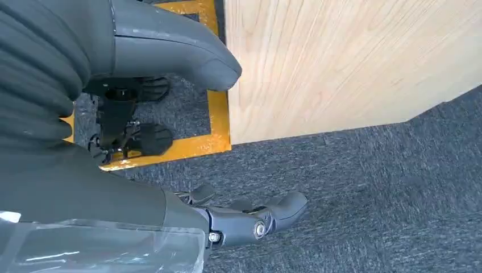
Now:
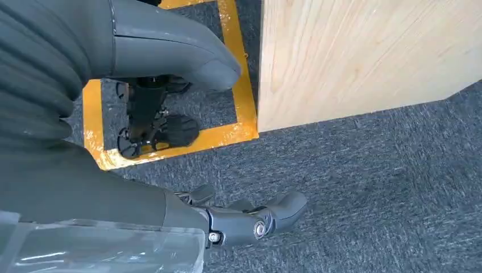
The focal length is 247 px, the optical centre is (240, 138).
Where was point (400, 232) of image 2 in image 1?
[360, 246]
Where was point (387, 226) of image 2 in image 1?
[349, 239]
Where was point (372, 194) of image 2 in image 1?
[336, 209]
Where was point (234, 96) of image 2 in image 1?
[209, 108]
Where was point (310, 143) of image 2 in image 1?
[280, 157]
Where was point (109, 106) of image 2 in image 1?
[82, 111]
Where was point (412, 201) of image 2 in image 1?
[372, 216]
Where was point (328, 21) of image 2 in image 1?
[288, 50]
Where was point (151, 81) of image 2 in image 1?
[120, 94]
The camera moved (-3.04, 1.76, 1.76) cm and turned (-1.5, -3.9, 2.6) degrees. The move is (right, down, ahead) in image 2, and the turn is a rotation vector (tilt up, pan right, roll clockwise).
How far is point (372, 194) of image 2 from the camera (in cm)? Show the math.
In image 1: (336, 209)
Lens distortion: small
With the camera's turn undone = (336, 209) rotated by (1.5, 3.9, -2.6) degrees = (358, 199)
Shift in x = 358 - 372 = -14 px
Pixels from centre = 358 - 240 = 118 px
Depth = (focal length * move right - pixels from centre * move ahead) / shift = (247 * (-3.04) - 118 * 1.76) / (-14) = (-750.88 - 207.68) / (-14) = -958.56 / (-14) = 68.5 cm
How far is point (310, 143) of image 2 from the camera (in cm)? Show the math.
In image 1: (280, 157)
Lens distortion: small
With the camera's turn undone = (280, 157) rotated by (1.5, 3.9, -2.6) degrees = (298, 148)
Shift in x = 298 - 310 = -12 px
Pixels from centre = 298 - 240 = 58 px
Depth = (focal length * move right - pixels from centre * move ahead) / shift = (247 * (-3.04) - 58 * 1.76) / (-12) = (-750.88 - 102.08) / (-12) = -852.96 / (-12) = 71.1 cm
